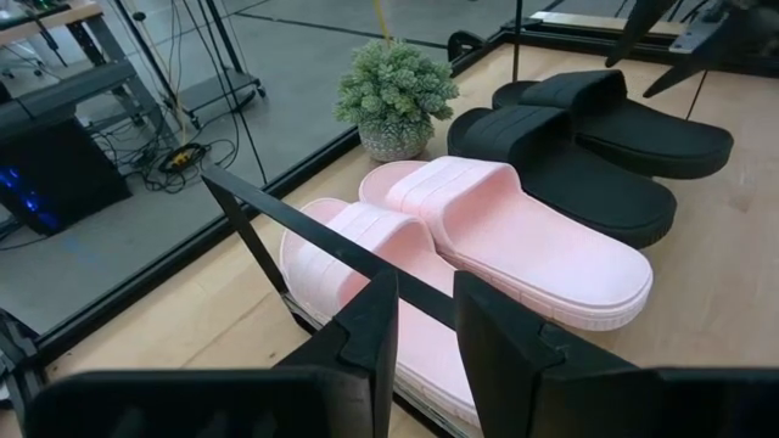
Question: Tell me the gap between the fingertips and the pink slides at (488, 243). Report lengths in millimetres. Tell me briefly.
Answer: roughly 206 mm

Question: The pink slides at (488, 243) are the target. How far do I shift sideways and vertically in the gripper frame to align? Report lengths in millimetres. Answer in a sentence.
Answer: Go 63 mm to the right and 64 mm down.

